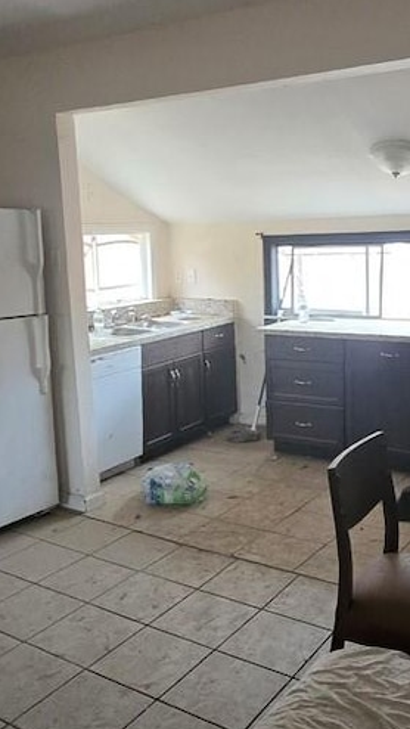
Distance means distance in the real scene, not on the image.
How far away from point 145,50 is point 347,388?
235 cm

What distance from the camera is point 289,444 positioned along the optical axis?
15.4ft

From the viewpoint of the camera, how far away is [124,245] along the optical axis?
5287 millimetres

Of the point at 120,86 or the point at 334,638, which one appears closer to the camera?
the point at 334,638

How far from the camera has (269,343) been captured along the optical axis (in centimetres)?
470

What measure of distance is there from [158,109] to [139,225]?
143cm

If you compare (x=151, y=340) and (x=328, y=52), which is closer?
(x=328, y=52)

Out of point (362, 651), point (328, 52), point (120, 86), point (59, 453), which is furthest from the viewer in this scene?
point (59, 453)

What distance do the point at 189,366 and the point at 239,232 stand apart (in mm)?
1110

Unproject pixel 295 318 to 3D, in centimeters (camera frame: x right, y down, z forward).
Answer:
(68, -35, 505)

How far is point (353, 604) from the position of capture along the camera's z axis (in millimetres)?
1939

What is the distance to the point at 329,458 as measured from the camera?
459cm

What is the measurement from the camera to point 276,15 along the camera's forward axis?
274 centimetres

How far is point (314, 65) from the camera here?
266 centimetres

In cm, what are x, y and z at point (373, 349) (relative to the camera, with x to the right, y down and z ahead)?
(107, -10, 426)

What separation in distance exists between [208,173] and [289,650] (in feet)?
10.2

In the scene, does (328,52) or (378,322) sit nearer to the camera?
(328,52)

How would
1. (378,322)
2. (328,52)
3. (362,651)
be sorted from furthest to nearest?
1. (378,322)
2. (328,52)
3. (362,651)

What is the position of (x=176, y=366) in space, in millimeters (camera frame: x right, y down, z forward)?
(-186, 13, 4816)

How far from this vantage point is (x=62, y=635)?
2681 mm

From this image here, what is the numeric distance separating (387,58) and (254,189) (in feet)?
7.14

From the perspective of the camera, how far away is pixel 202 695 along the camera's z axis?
227cm

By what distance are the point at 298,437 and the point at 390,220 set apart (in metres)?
1.59
